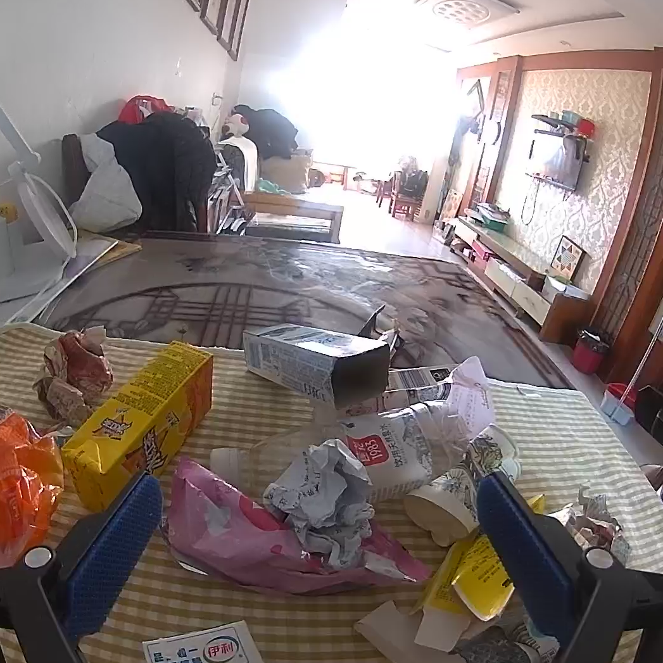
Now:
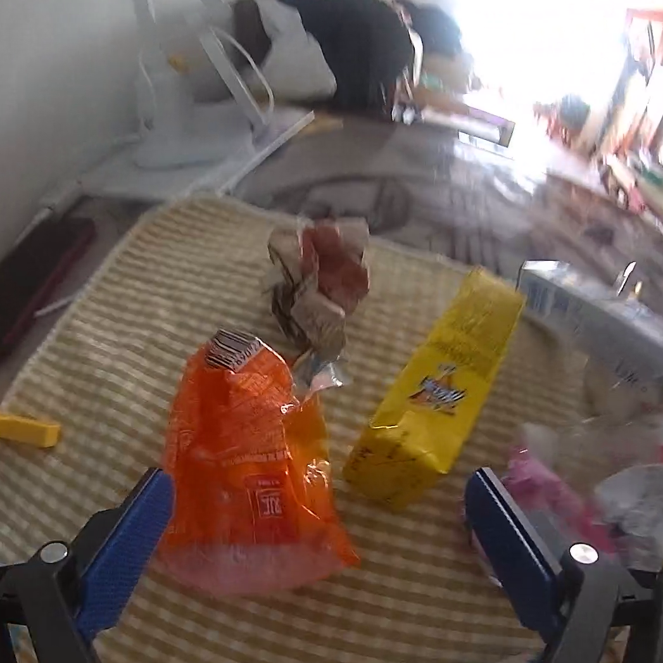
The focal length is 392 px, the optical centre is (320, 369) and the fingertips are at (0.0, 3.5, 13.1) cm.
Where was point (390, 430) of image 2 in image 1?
[73, 451]
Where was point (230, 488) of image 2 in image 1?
out of view
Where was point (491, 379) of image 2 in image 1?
[158, 414]
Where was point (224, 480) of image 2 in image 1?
out of view
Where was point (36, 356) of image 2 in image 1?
out of view
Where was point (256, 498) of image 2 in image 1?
[9, 506]
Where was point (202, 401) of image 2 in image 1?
out of view
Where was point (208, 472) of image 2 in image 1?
out of view
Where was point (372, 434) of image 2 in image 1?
[63, 454]
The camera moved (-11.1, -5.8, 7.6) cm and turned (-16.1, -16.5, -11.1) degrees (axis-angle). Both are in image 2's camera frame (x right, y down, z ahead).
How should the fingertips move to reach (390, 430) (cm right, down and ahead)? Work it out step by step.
Same point in image 1: (73, 451)
Lens distortion: too large to triangulate
Depth ≈ 15.1 cm
Right of the camera = (x − centre x) × depth ÷ focal length = (390 − 320) × 15.1 ÷ 392 = 2.7 cm
Down from the camera = (y − centre y) × depth ÷ focal length = (430 − 369) × 15.1 ÷ 392 = 2.3 cm
From the fingertips = (right, down, depth) − fingertips = (2.7, 2.3, 15.1) − (0.0, 3.5, 13.1) = (2.7, -1.2, 2.0) cm
Between the fingers? no
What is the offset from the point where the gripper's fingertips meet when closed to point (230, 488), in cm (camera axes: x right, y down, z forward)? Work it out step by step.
Same point in image 1: out of view, so can't triangulate
Depth ≈ 14.0 cm
Right of the camera ≈ -3.4 cm
Down from the camera ≈ 4.5 cm
From the fingertips = (right, down, depth) − fingertips = (-3.4, 4.5, 14.0) − (0.0, 3.5, 13.1) = (-3.4, 1.0, 0.9) cm
Between the fingers? maybe
